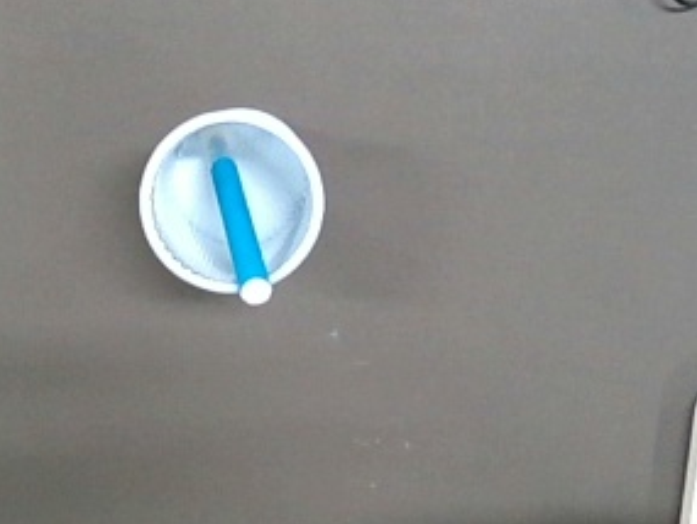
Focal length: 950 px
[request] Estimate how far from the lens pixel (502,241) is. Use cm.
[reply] I'd say 58.0 centimetres.
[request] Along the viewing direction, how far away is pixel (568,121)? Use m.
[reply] Somewhere near 0.570 metres.
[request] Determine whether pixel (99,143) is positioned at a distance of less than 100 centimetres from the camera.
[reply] Yes
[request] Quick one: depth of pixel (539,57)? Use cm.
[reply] Around 56.2 centimetres.
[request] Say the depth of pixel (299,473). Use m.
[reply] I'd say 0.597 metres.
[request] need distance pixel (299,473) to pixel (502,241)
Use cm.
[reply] Straight line: 19.1 centimetres.
